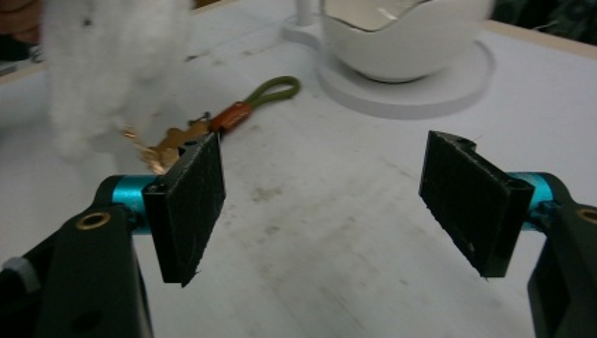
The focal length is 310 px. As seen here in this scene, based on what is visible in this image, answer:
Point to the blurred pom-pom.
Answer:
(106, 64)

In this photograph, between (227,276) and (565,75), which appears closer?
(227,276)

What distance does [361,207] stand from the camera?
0.20m

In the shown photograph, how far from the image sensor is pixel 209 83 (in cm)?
33.3

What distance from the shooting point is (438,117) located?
0.26 metres

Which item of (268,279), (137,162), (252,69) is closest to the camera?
(268,279)

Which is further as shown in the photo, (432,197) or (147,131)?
(147,131)

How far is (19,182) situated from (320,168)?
25.3 cm

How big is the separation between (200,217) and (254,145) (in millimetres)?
167

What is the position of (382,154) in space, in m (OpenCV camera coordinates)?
(0.064, -0.011, 0.233)

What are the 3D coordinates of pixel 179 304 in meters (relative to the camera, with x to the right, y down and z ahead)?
(-0.066, 0.076, 0.169)

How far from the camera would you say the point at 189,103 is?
1.012 ft

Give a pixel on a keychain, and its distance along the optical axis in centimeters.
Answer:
[242, 110], 27.2 centimeters

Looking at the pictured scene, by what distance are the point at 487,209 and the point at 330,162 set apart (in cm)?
15.5

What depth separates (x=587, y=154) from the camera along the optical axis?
0.698 ft

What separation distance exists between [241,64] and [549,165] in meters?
0.30

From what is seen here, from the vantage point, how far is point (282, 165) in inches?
9.24

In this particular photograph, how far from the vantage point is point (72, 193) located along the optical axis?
9.38 inches

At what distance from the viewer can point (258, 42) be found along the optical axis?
39.1cm
